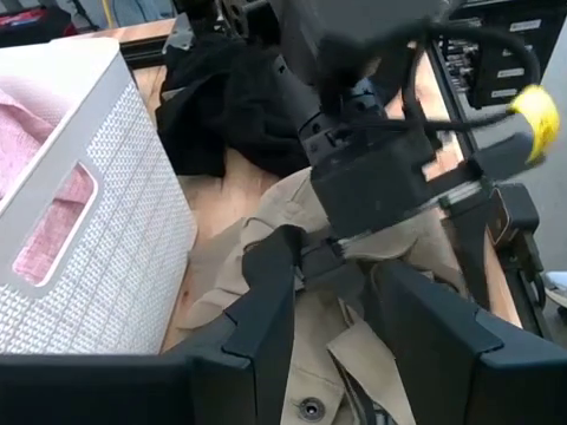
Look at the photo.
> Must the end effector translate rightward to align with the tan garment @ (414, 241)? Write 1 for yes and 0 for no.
1
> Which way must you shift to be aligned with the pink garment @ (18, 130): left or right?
left
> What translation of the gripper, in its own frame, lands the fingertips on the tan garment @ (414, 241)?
right: 57 mm, then down: 37 mm, then forward: 113 mm
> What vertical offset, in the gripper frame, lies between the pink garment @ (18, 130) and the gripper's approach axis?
up: 17 mm
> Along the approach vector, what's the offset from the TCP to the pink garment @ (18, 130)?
209 mm
